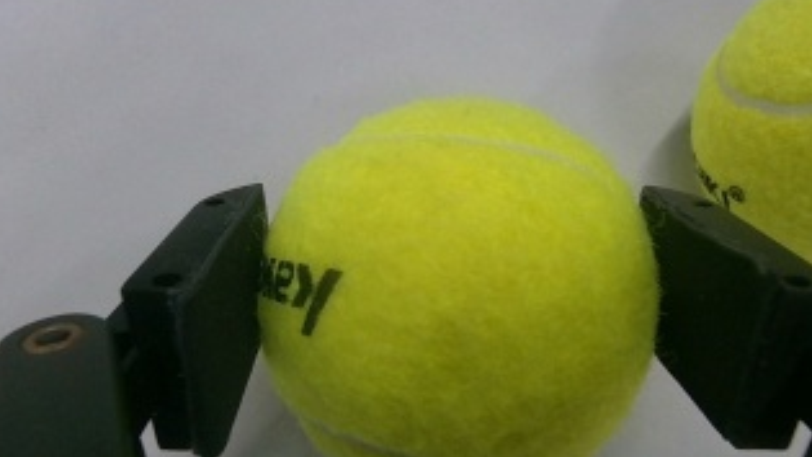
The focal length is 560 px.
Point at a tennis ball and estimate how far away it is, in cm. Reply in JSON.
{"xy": [457, 290], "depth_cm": 7.8}
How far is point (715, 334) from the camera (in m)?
0.09
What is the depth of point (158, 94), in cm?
13.6
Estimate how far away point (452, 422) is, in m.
0.08
